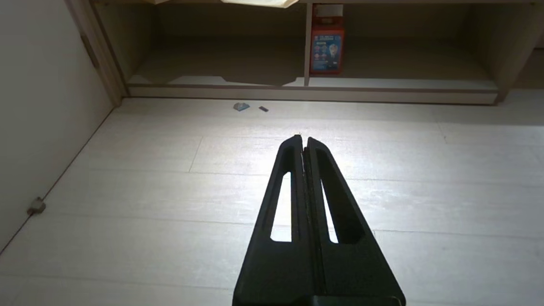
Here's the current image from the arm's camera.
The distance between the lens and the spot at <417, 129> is 1201 millimeters.
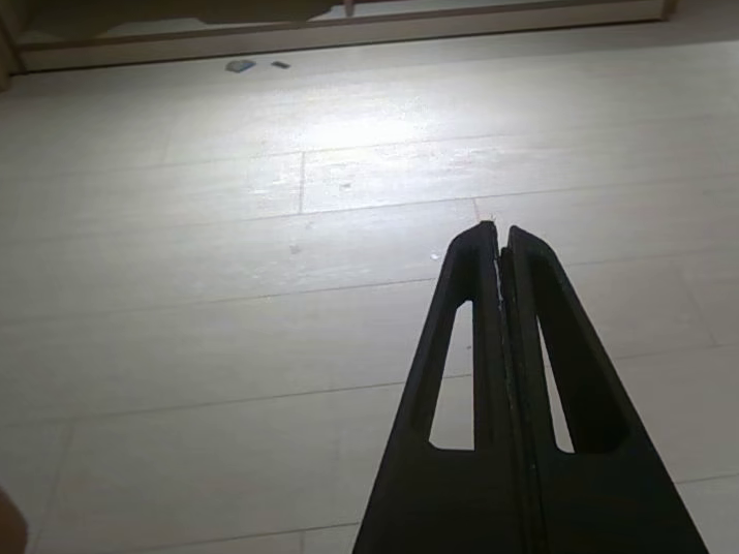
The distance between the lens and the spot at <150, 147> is 1418 millimeters.
